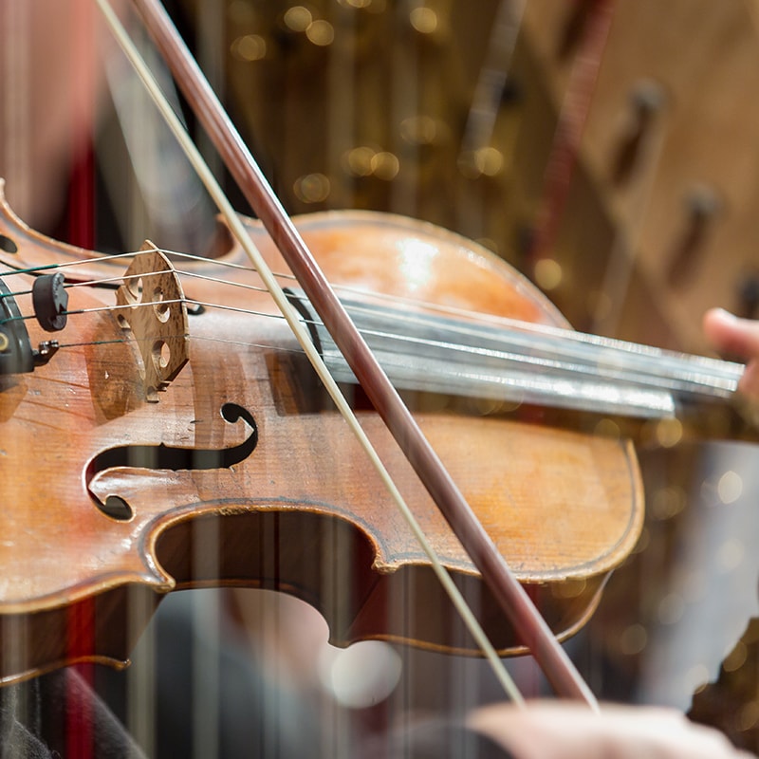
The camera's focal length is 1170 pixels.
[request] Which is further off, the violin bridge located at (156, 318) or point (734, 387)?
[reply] Probably point (734, 387).
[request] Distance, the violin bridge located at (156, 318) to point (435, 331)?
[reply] My estimate is 9.5 cm.
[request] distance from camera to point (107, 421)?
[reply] It's 26.4 cm away.
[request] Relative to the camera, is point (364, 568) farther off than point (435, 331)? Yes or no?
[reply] No.
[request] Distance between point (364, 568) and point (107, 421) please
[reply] Around 7.3 cm.
